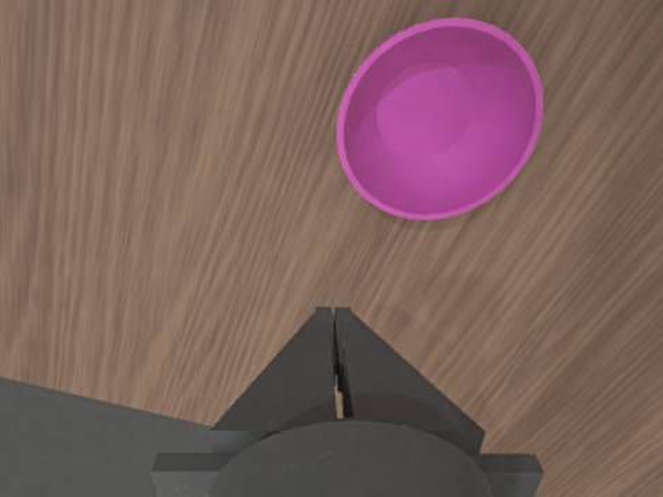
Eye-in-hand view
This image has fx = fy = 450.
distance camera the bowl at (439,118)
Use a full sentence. The bowl at (439,118) is at a depth of 0.246 metres.
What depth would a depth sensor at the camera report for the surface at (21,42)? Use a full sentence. The camera is separated from the surface at (21,42) by 0.222 metres.
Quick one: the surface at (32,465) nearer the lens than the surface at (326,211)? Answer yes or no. No.
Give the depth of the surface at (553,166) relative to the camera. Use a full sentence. The surface at (553,166) has a depth from the camera of 0.268 metres.
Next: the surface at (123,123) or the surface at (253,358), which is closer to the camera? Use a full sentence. Weighing the surface at (123,123) against the surface at (253,358) for camera distance, the nearer is the surface at (123,123).
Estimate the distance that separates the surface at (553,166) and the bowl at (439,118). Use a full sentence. A straight line from the surface at (553,166) to the bowl at (439,118) would be 0.076 metres long.
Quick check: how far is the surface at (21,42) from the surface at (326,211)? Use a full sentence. Going straight from the surface at (21,42) to the surface at (326,211) covers 0.185 metres.
